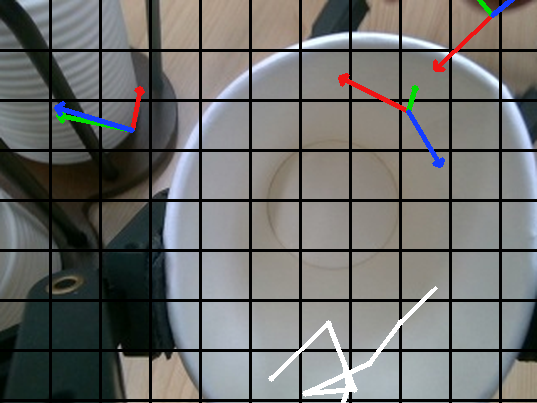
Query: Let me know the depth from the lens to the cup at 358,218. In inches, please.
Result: approximately 4.3 inches
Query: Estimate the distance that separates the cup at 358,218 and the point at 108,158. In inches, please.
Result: approximately 5.2 inches
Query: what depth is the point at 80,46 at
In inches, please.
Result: approximately 5.6 inches
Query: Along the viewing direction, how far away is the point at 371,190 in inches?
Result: approximately 4.2 inches
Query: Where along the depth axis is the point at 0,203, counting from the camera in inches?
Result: approximately 5.3 inches
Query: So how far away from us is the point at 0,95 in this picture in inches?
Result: approximately 5.7 inches
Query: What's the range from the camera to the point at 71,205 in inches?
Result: approximately 7.4 inches
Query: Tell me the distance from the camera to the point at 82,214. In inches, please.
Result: approximately 7.4 inches
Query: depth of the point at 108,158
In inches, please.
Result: approximately 7.2 inches
